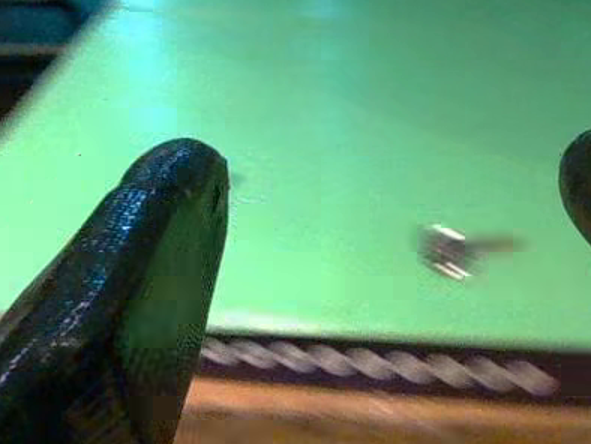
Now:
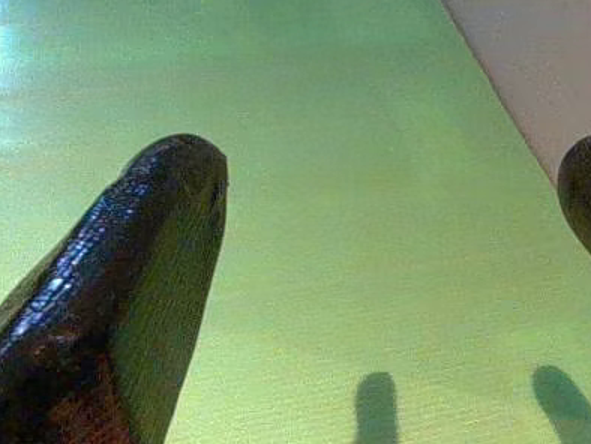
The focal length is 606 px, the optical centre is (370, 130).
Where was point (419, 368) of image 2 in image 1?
hidden
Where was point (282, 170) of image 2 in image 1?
[480, 47]
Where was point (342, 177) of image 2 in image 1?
[525, 58]
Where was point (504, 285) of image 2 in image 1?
out of view
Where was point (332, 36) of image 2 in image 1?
out of view
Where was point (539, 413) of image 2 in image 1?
out of view
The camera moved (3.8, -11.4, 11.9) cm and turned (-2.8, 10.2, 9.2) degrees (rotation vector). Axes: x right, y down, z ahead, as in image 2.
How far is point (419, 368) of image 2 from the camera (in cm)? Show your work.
In image 1: hidden, so can't triangulate
Depth by eye ≈ 25.2 cm
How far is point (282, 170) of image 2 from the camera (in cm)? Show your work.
In image 1: (480, 47)
Lens distortion: small
Corrected for the turn = (480, 47) rotated by (2.8, -10.2, -9.2) degrees = (355, 10)
Disparity in y = 10 - 170 = -160 px
Pixels from centre = 10 - 130 = -120 px
Depth = (focal length · move down - pixels from centre · move ahead) / disparity = (606 · (-11.4) - (-120) · 11.9) / (-160) = (-6908.4 - (-1428)) / (-160) = -5480.4 / (-160) = 34.3 cm
